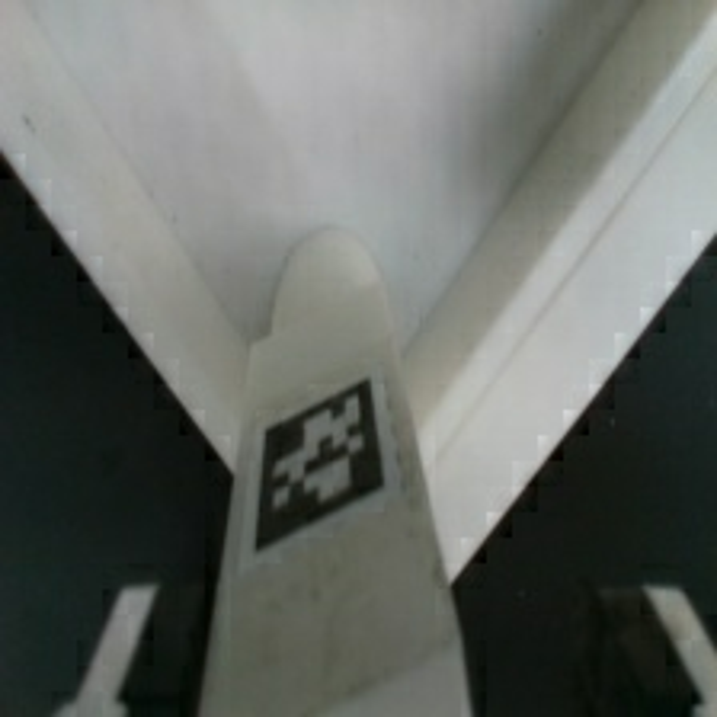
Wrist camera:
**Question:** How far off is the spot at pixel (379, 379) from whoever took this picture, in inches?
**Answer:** 3.6 inches

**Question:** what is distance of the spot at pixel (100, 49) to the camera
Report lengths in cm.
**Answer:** 12.1 centimeters

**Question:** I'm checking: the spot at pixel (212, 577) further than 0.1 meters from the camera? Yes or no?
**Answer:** Yes

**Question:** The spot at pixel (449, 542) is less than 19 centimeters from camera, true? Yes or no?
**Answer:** Yes

